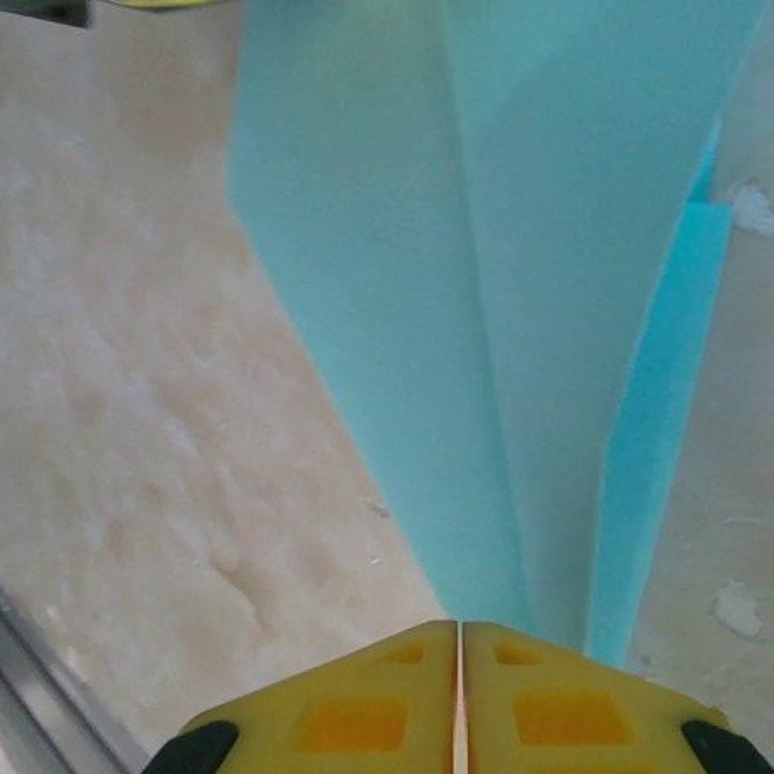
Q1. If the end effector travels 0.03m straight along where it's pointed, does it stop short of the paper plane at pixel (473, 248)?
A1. yes

